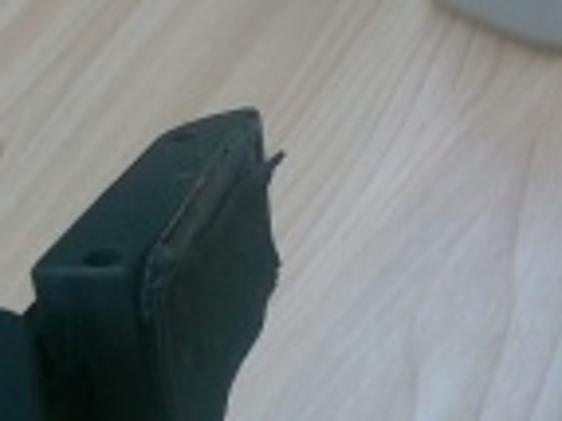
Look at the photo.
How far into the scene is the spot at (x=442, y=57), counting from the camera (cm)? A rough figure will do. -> 23 cm.
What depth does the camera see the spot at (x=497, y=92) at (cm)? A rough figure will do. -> 22 cm.
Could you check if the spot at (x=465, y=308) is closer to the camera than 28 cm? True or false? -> True.
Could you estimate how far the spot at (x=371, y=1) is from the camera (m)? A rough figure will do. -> 0.26 m.
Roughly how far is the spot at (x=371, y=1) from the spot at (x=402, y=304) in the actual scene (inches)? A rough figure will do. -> 4 in.
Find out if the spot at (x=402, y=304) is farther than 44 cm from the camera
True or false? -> False.
